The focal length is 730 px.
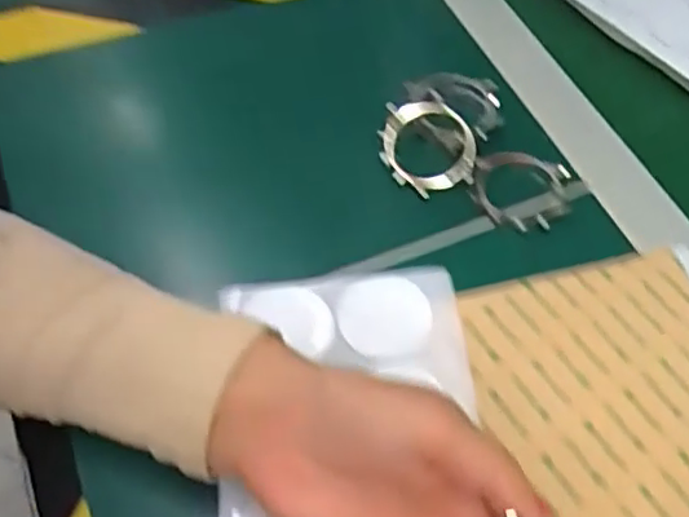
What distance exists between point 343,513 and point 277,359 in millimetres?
60

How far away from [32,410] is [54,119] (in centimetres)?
33.5

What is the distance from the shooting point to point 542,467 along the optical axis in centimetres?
31.3

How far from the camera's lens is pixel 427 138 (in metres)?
0.413

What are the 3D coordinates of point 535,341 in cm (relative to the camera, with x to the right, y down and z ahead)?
(9.3, 4.1, 34.9)

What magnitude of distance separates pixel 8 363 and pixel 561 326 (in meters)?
0.239

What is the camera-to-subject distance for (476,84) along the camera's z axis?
16.83 inches

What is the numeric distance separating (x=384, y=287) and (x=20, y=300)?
15.6cm

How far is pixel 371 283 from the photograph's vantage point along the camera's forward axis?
36.6 centimetres

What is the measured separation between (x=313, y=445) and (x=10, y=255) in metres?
0.144

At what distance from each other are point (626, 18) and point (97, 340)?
1.241ft

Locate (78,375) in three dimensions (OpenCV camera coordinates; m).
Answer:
(-0.099, 0.044, 0.296)

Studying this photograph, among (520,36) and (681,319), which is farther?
(520,36)

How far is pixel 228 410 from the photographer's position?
27.8 centimetres

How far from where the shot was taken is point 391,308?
0.355 m

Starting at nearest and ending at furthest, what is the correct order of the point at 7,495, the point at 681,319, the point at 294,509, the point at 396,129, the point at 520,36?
the point at 294,509
the point at 681,319
the point at 396,129
the point at 520,36
the point at 7,495

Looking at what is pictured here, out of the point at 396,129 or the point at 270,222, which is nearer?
the point at 396,129

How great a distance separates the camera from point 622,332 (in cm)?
34.8

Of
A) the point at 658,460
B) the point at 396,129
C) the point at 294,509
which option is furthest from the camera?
the point at 396,129

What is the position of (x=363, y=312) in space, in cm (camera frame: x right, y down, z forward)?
(1.0, 2.6, 35.7)

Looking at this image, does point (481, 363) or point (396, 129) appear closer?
point (481, 363)

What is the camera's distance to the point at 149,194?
64.0 centimetres

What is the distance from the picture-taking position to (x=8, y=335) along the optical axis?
0.978 ft
